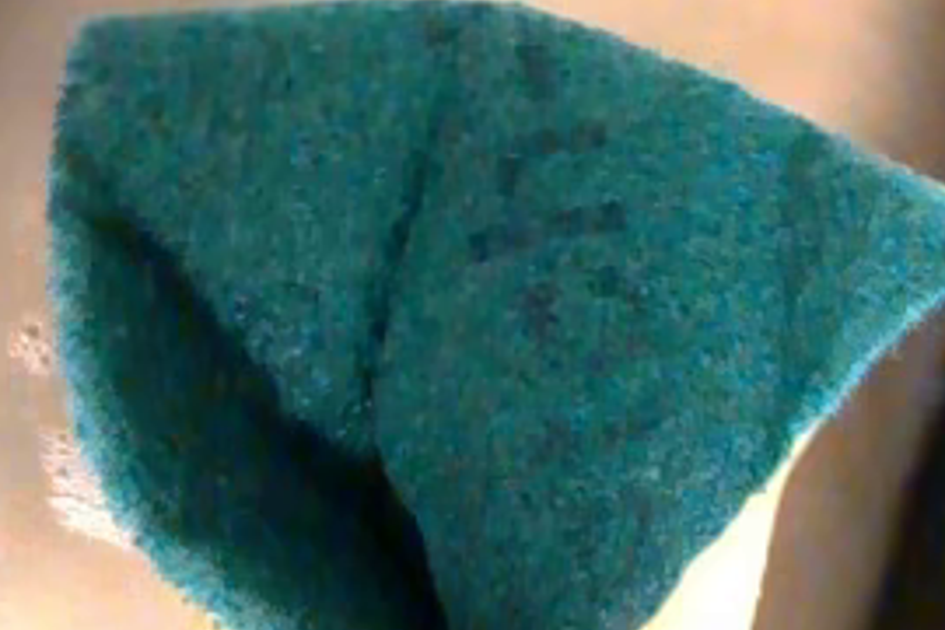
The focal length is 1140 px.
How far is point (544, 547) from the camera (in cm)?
8.7
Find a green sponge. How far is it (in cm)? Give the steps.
Location: (488, 281)
Endpoints: (58, 137), (701, 548)
Size in pixels = sqrt((701 - 58)^2 + (548 - 137)^2) = 763 px
Real size: about 6.0 cm
Distance = focal length * real size / size in pixels = 1140 * 6.0 / 763 = 9.0 cm
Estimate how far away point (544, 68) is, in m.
0.10
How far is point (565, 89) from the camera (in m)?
0.09
